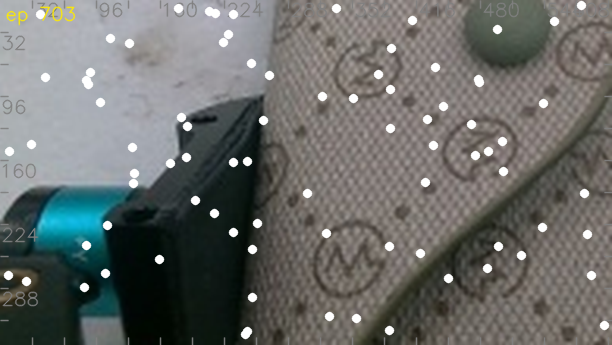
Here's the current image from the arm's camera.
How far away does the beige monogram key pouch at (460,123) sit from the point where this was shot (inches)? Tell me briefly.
3.1 in or so.
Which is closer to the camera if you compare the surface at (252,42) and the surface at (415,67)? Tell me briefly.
Pretty sure it's the surface at (415,67).
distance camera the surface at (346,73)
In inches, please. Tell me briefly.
Approximately 3.4 in.
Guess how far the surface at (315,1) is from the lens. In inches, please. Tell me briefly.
The camera is 3.7 in from the surface at (315,1).
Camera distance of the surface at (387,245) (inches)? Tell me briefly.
I'd estimate 2.9 in.
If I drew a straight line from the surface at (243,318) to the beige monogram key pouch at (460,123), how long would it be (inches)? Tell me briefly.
Roughly 1.3 in.
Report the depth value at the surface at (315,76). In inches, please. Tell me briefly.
3.5 in, roughly.
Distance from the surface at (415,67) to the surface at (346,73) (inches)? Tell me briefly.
Roughly 0.4 in.
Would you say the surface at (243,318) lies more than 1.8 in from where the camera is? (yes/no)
Yes
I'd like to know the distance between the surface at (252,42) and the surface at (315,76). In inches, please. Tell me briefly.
My estimate is 1.5 in.
